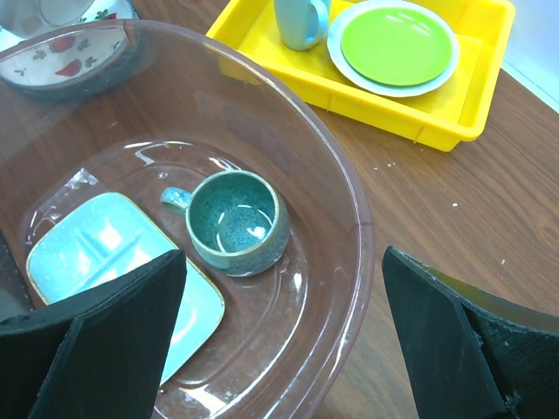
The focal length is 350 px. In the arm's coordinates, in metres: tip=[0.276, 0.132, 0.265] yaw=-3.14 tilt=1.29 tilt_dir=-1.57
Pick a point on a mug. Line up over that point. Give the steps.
Mug: at (236, 214)
Going straight down, the gripper lands at: (285, 321)
Offset right in the picture ~ -0.059 m
Offset up in the picture ~ 0.117 m
Picture right, in the arm's axes = (cos(yaw), sin(yaw)) = (cos(-3.14), sin(-3.14)) = (-1.000, -0.002)
Picture up, in the arm's axes = (-sin(yaw), cos(yaw)) = (0.002, -1.000)
Move = offset right * picture right + offset up * picture up = -0.059 * (-1.000, -0.002) + 0.117 * (0.002, -1.000) = (0.059, -0.117) m
New position = tip + move = (0.276, 0.132) + (0.059, -0.117) = (0.335, 0.015) m
Length of the move = sqrt(0.059**2 + (-0.117)**2) = 0.131 m
Lined up before moving (within 0.02 m)? 0.131 >= 0.02, so no
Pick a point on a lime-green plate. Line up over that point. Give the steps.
Lime-green plate: at (395, 45)
Going straight down, the gripper lands at: (285, 321)
Offset right in the picture ~ 0.152 m
Offset up in the picture ~ 0.366 m
Picture right, in the arm's axes = (cos(yaw), sin(yaw)) = (cos(-3.14), sin(-3.14)) = (-1.000, -0.002)
Picture up, in the arm's axes = (-sin(yaw), cos(yaw)) = (0.002, -1.000)
Move = offset right * picture right + offset up * picture up = 0.152 * (-1.000, -0.002) + 0.366 * (0.002, -1.000) = (-0.151, -0.366) m
New position = tip + move = (0.276, 0.132) + (-0.151, -0.366) = (0.125, -0.234) m
Length of the move = sqrt((-0.151)**2 + (-0.366)**2) = 0.396 m
Lined up before moving (within 0.02 m)? 0.396 >= 0.02, so no
